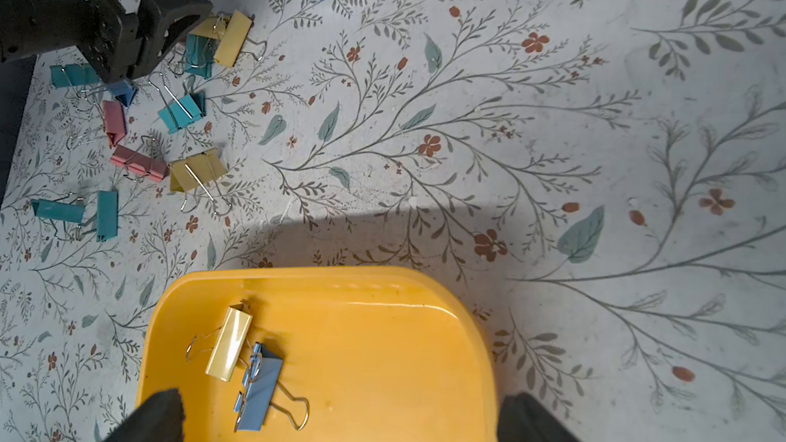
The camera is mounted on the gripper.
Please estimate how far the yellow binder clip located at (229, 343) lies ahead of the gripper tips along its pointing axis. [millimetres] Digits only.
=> 162
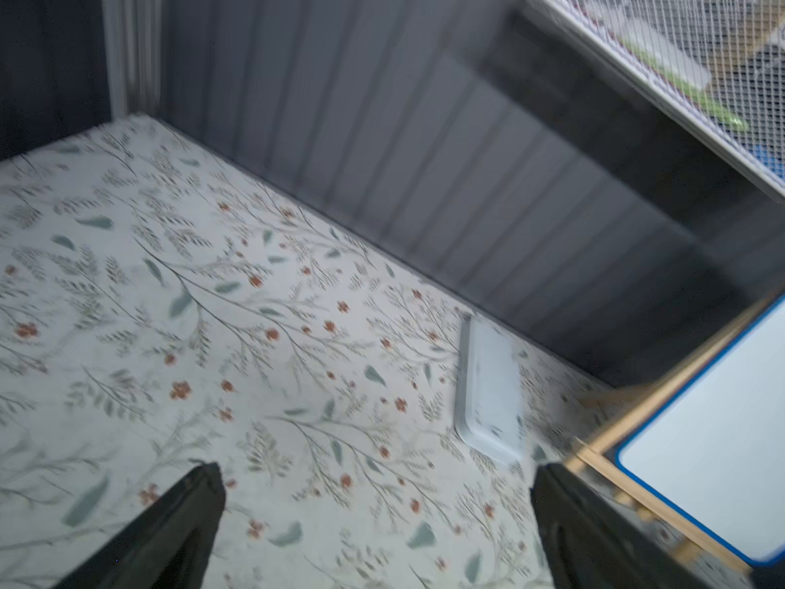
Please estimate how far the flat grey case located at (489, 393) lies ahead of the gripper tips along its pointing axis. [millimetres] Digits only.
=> 274
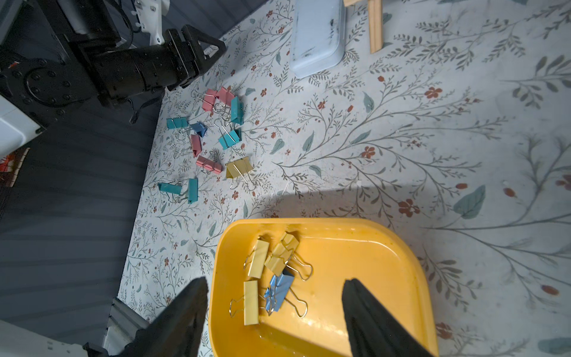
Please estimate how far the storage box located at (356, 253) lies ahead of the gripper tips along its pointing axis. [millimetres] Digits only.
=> 111
